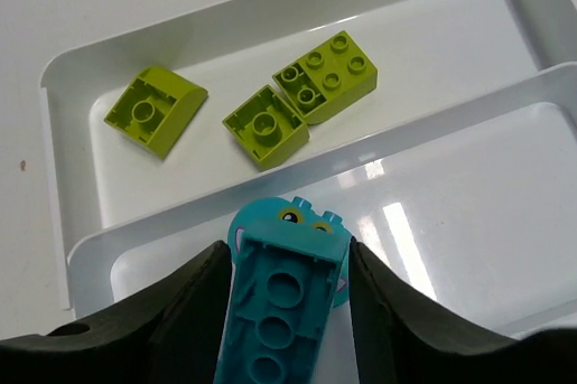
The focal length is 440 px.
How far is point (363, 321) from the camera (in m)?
0.11
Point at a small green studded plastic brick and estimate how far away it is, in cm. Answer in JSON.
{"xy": [154, 112], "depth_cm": 23.5}
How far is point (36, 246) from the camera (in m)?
0.25
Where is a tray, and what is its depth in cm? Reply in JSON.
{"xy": [514, 202], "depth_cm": 22.0}
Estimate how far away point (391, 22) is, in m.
0.26
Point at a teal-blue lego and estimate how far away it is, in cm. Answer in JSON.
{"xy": [288, 263], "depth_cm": 16.3}
